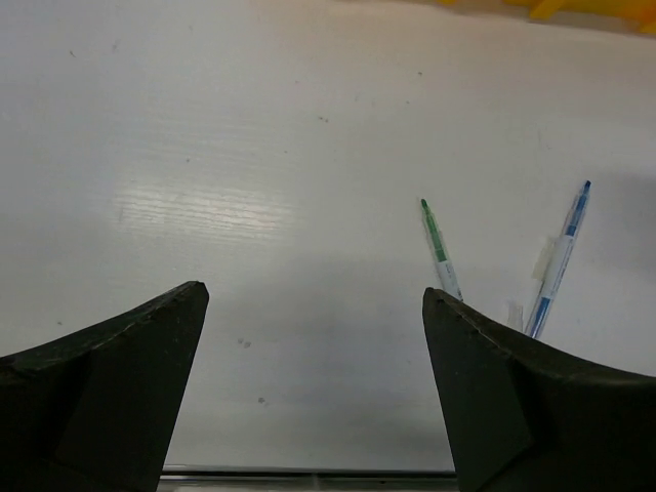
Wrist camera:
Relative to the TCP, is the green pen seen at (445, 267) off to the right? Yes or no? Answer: Yes
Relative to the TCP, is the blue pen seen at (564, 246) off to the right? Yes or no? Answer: Yes
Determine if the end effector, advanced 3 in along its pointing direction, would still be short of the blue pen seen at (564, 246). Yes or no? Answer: Yes
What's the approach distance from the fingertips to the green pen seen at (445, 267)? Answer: Roughly 87 mm
